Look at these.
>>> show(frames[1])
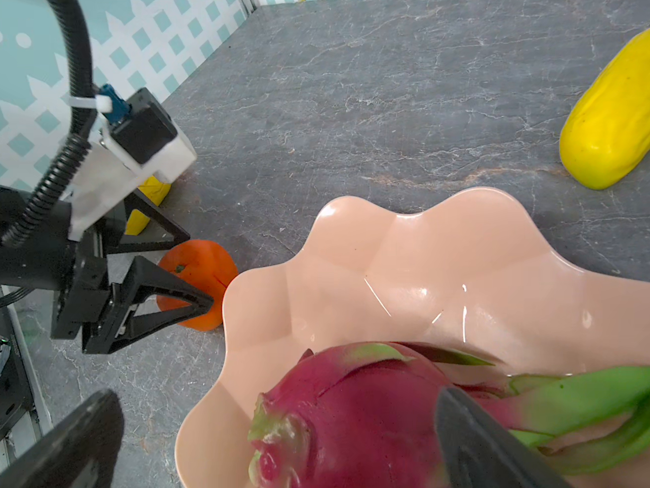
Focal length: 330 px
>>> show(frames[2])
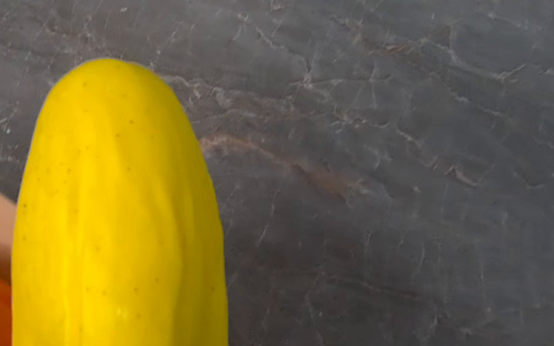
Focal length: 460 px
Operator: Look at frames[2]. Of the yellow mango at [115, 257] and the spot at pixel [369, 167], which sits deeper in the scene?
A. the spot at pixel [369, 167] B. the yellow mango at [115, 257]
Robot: A
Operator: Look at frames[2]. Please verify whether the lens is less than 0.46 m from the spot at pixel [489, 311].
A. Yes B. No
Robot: A
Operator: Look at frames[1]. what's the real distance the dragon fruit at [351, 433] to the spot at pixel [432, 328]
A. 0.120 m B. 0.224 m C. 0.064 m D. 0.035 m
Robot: A
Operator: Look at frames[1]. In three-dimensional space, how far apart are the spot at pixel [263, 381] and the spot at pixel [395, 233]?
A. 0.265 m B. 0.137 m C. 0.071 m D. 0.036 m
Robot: B
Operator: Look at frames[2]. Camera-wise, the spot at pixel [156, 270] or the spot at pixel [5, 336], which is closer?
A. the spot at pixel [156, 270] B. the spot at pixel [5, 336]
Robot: A
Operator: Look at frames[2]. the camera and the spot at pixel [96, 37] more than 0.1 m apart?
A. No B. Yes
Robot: B
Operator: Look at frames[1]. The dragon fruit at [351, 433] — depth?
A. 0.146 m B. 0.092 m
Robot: A
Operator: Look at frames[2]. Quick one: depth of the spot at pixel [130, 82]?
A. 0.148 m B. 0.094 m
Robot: B
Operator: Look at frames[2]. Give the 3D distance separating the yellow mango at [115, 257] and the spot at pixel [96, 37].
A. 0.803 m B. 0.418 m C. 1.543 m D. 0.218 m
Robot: D
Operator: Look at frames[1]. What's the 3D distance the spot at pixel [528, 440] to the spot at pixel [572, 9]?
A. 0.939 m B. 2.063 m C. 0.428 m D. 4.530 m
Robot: C
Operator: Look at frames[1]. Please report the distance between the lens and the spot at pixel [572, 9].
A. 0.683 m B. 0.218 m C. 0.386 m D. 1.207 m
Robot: C
